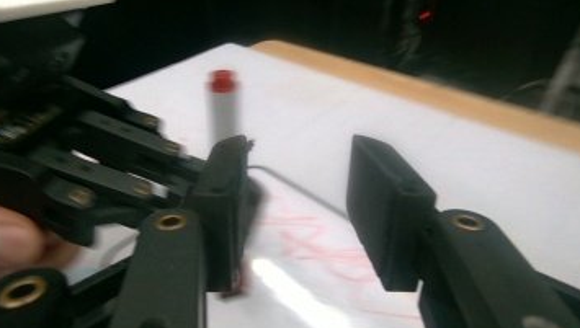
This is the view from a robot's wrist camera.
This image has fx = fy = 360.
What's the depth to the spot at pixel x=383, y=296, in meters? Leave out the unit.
0.237

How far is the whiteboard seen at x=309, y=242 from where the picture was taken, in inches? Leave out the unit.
10.7

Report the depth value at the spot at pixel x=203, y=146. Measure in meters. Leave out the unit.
0.375

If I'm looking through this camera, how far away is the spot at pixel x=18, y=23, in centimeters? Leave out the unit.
12.2

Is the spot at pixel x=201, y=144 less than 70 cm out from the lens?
Yes

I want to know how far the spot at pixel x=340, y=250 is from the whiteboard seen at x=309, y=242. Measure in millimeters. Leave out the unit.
24

